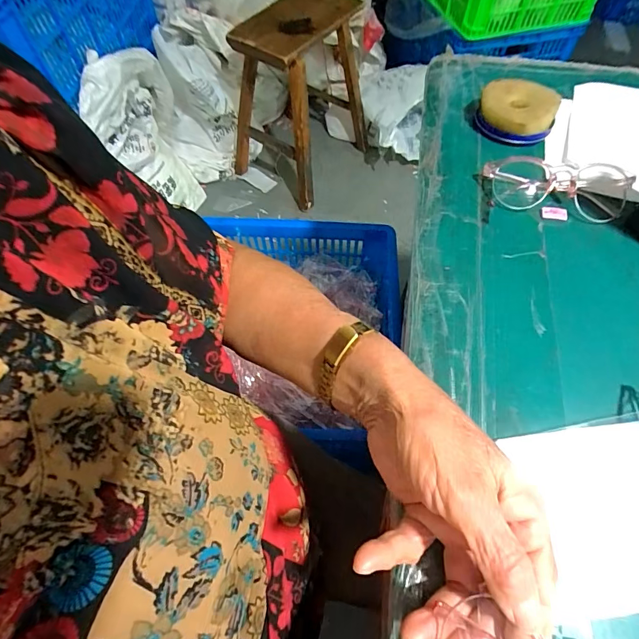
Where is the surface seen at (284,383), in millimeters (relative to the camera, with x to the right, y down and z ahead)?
(-66, 122, 752)

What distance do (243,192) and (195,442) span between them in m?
1.27

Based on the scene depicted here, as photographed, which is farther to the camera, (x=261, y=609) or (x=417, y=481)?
(x=261, y=609)

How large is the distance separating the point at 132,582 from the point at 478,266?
30.7cm

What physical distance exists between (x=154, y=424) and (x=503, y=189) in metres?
0.34

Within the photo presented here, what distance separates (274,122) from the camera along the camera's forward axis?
59.06 inches

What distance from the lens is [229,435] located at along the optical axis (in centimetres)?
26.1

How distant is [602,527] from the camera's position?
228 mm

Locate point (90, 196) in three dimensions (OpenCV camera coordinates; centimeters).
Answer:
(-11.4, -6.1, 19.6)

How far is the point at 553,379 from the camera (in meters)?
0.28

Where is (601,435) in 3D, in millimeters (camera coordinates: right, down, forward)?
(176, 72, 246)

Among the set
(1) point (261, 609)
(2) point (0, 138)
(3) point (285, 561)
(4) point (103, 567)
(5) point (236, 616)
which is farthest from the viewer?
(3) point (285, 561)

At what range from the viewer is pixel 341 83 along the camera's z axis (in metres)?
1.50

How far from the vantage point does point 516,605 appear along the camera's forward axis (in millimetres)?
167

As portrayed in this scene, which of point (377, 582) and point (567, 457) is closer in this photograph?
point (567, 457)

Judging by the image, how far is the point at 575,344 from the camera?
29.1cm

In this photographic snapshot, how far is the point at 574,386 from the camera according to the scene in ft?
0.91

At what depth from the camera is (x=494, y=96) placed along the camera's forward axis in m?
0.39

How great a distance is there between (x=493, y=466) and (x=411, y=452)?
38 millimetres

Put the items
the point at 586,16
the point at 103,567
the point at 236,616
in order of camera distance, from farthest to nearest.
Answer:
the point at 586,16 → the point at 236,616 → the point at 103,567

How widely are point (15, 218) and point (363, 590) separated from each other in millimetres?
523

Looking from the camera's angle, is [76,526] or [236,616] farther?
[236,616]

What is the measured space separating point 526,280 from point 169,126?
1.28 meters
